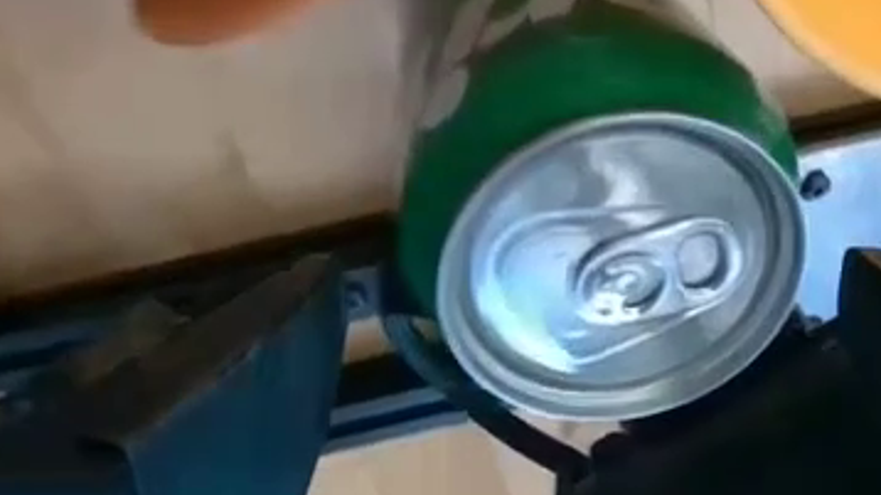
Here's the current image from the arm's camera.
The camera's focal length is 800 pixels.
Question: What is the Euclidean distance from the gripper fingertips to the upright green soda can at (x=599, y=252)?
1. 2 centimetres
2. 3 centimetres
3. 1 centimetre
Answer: 3

